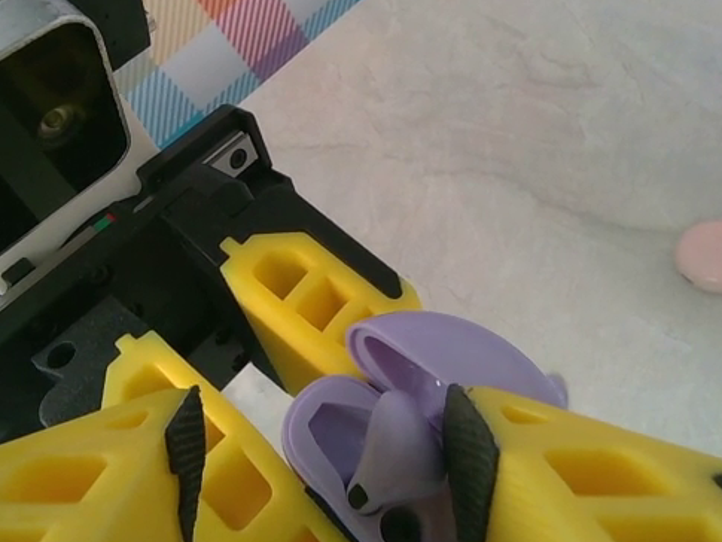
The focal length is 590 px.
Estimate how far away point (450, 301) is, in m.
0.465
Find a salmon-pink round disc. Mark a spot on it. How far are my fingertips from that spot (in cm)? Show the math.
Where the fingertips would meet: at (323, 417), depth: about 9.3 cm
Salmon-pink round disc: at (719, 256), depth: about 38.0 cm
Forward = object depth - fingertip depth = 38.0 - 9.3 = 28.7 cm
Right of the fingertips: about 26.4 cm
Down from the fingertips: about 0.4 cm
Total distance = sqrt(forward^2 + right^2 + down^2) = sqrt(28.7^2 + 26.4^2 + 0.4^2) = 39.0 cm
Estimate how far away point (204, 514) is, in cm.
9.9
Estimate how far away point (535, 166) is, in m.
0.494
